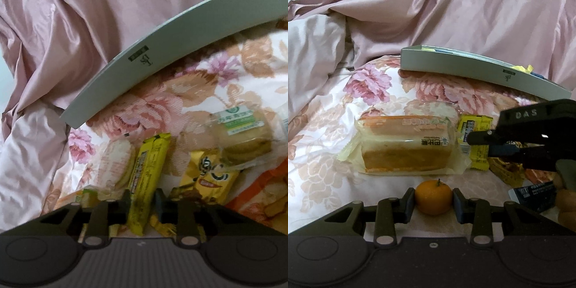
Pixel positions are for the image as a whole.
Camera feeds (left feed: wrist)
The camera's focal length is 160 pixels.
greater camera distance (the long yellow snack bar at [147, 173], the surface at [232, 206]) = long yellow snack bar at [147, 173]
the surface at [9, 87] distance from viewpoint (inches) = 16.3
range to the golden snack pack at [208, 177] (inches) = 4.8
the round rice cracker pack at [118, 163] camera depth (inches) = 8.4
the surface at [110, 202] z-depth (inches) = 3.7
distance from the golden snack pack at [208, 177] to the long yellow snack bar at [147, 173] (inches) = 2.1
the surface at [152, 25]-the surface at [217, 221] closer to camera = surface at [217, 221]
the surface at [241, 183] camera distance (inches) = 4.4
